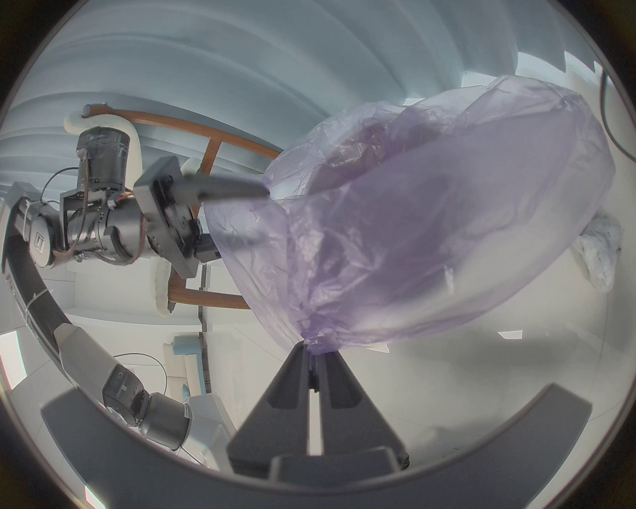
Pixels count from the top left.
The nearer to the camera, of the surface at x=184, y=256 and the surface at x=417, y=342, is the surface at x=184, y=256.
Measured from the camera, the surface at x=396, y=380 is 0.310 m away.
In this image, the depth of the surface at x=174, y=286 is roughly 0.228 m.
The surface at x=174, y=286 and the surface at x=417, y=342 sit about 0.464 m from each other.
